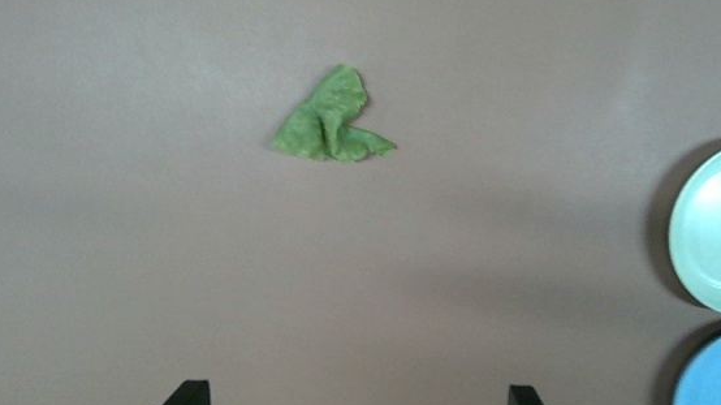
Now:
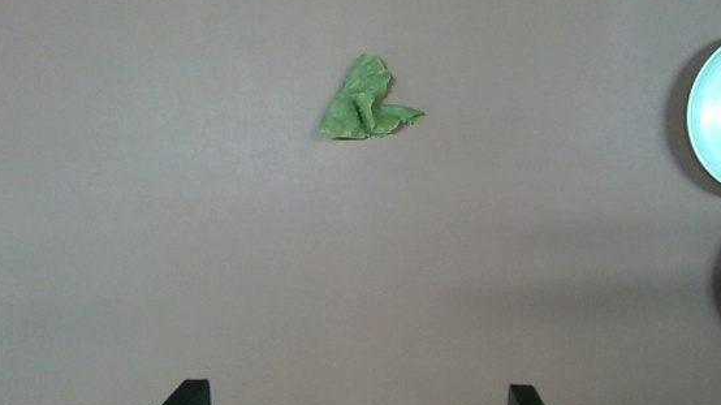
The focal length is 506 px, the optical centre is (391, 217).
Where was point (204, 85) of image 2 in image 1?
[147, 56]
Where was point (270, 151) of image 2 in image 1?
[212, 150]
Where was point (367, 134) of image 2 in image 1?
[327, 157]
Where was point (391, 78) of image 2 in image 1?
[366, 99]
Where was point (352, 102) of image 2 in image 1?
[317, 117]
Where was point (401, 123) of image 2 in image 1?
[368, 152]
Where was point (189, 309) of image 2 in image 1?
[86, 308]
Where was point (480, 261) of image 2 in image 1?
[423, 317]
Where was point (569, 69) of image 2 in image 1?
[563, 133]
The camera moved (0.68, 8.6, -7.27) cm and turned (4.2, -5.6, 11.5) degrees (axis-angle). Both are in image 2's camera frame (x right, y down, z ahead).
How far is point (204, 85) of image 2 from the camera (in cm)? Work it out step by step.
In image 1: (147, 56)
Lens distortion: small
With the camera's turn undone = (147, 56) rotated by (-4.2, 5.6, -11.5) degrees = (187, 145)
Disparity in y = 145 - 85 = 60 px
Pixels from centre = 145 - 217 = -72 px
Depth = (focal length * move down - pixels from centre * move ahead) / disparity = (506 * 8.6 - (-72) * (-7.27)) / 60 = (4351.6 - 523.44) / 60 = 3828.16 / 60 = 63.8 cm
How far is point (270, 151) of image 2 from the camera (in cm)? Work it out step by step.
In image 1: (212, 150)
Lens distortion: small
With the camera's turn undone = (212, 150) rotated by (-4.2, 5.6, -11.5) degrees = (261, 219)
Disparity in y = 219 - 151 = 68 px
Pixels from centre = 219 - 217 = 2 px
Depth = (focal length * move down - pixels from centre * move ahead) / disparity = (506 * 8.6 - 2 * (-7.27)) / 68 = (4351.6 - (-14.54)) / 68 = 4366.14 / 68 = 64.2 cm
